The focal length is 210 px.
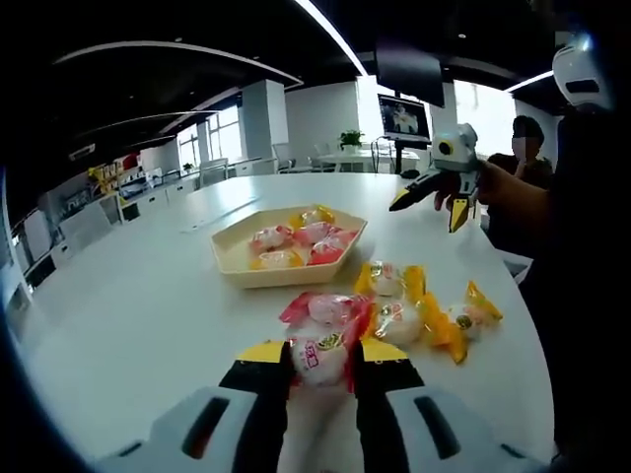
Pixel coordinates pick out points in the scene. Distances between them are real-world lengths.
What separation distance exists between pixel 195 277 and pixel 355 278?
0.205m

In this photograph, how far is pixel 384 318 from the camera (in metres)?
0.139

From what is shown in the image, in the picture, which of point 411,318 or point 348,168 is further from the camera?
point 348,168

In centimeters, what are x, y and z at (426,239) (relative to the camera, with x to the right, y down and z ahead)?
(15.7, 0.0, 28.5)

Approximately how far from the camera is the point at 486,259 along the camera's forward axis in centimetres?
21.9

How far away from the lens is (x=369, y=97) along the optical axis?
12.045 feet

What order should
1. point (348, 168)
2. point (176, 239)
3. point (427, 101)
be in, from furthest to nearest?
point (348, 168) → point (427, 101) → point (176, 239)

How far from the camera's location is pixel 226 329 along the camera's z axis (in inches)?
6.30

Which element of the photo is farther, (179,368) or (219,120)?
(219,120)

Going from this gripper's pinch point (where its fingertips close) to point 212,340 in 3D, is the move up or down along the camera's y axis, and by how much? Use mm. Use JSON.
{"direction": "down", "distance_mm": 37}

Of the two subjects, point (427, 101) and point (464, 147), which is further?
point (427, 101)

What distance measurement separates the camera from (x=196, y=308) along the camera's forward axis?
18.4cm

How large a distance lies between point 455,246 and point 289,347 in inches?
10.64

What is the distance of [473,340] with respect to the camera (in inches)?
4.76

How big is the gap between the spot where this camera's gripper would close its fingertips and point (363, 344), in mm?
40

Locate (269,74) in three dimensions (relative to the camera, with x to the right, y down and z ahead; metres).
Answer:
(-1.088, -3.458, 3.219)

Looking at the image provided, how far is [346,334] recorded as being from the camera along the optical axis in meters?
0.098

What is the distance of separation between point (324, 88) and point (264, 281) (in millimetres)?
5057

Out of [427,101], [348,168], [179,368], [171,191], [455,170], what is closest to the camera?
[179,368]

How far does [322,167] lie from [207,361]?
2.811 metres

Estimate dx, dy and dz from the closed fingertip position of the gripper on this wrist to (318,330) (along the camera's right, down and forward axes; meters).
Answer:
(0.000, 0.024, 0.035)

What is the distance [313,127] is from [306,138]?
30.6cm

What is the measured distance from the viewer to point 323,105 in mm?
4005

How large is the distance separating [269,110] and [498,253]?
4.429 m

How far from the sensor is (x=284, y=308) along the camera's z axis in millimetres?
185

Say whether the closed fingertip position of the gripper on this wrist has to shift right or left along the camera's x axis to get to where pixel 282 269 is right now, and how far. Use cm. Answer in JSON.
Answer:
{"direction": "left", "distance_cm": 3.3}

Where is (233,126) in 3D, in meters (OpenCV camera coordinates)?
(-2.355, -3.013, 4.575)
